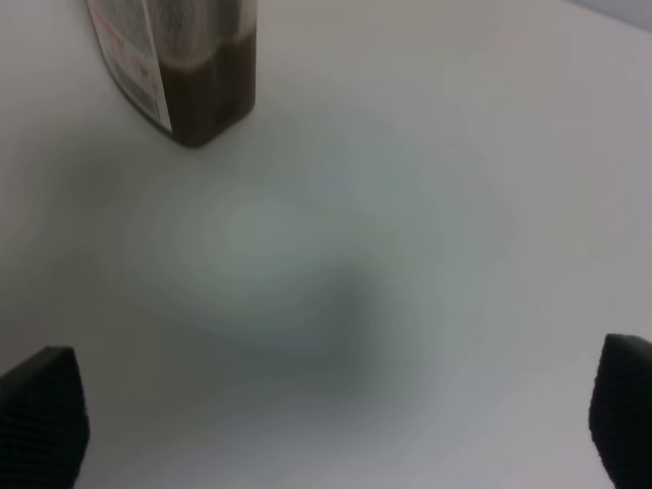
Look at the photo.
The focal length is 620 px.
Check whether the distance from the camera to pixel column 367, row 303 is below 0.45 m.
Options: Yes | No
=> Yes
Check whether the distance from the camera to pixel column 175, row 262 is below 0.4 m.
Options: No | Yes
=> Yes
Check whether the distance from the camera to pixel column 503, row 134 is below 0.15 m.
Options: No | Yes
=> No
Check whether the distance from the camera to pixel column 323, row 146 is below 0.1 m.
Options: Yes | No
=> No
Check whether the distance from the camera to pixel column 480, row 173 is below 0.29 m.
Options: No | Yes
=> Yes
